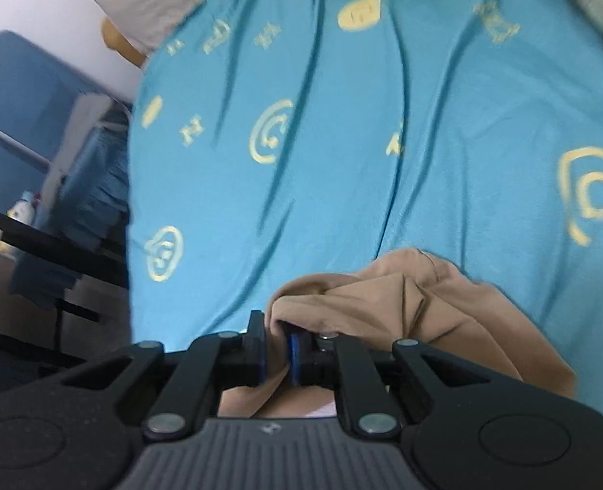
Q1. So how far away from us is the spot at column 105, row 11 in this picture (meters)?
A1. 0.750 meters

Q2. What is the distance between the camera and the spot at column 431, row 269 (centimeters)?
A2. 20.2 centimeters

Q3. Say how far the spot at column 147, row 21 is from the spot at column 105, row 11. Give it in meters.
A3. 0.154 meters

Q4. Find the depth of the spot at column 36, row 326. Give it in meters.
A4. 1.376 meters

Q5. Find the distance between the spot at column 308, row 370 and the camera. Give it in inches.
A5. 3.8 inches

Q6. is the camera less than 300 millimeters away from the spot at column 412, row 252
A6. yes

